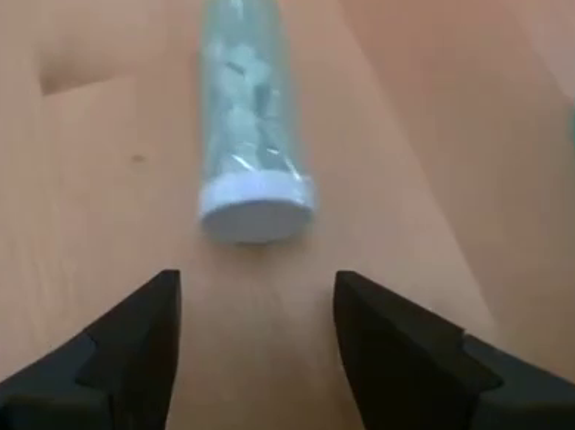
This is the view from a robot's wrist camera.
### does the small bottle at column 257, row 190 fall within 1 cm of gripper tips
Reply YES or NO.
NO

